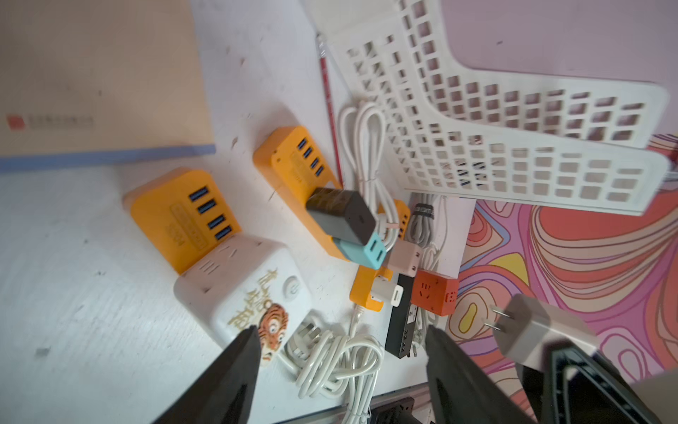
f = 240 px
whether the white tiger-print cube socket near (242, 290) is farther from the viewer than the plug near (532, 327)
no
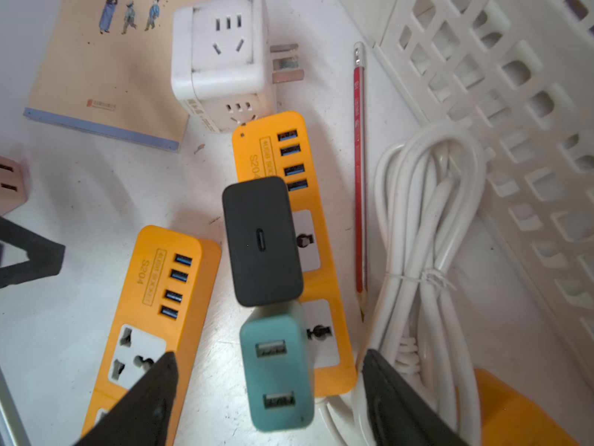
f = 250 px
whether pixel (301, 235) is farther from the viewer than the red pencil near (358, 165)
no
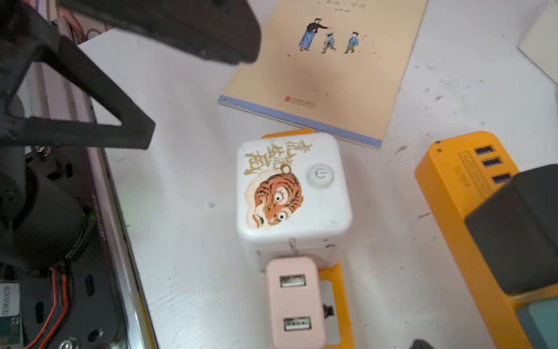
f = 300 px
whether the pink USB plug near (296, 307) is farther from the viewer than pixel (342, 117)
no
